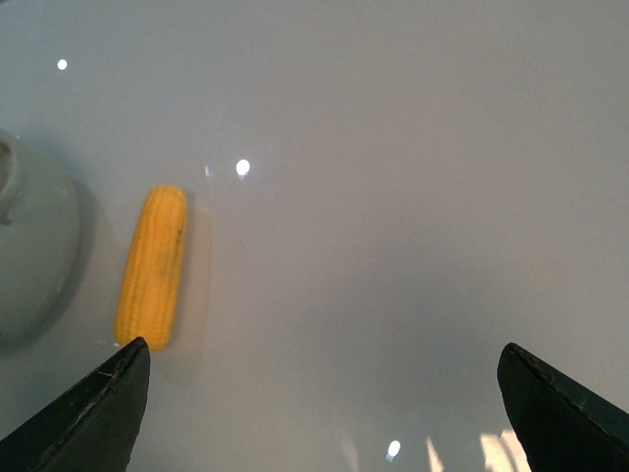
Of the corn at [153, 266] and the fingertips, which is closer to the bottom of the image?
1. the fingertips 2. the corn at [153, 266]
1. the fingertips
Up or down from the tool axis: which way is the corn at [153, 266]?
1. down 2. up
1. down
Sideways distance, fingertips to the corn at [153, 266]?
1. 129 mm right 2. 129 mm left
2. 129 mm left
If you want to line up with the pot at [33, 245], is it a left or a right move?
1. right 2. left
2. left
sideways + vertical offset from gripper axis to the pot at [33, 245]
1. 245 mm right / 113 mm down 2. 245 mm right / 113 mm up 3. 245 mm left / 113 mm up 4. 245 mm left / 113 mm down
4. 245 mm left / 113 mm down
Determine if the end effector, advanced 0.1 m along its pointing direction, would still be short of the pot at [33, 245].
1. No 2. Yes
2. Yes
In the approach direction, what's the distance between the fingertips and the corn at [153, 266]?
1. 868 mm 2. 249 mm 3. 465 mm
2. 249 mm
